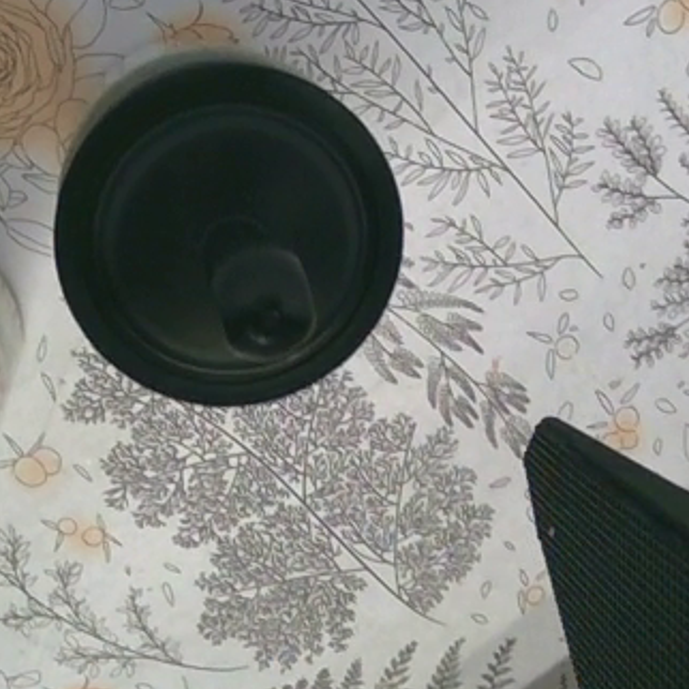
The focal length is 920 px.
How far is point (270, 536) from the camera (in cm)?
30.4
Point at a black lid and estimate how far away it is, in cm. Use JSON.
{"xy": [227, 210], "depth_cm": 15.6}
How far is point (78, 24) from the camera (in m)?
0.247
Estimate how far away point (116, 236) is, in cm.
15.6
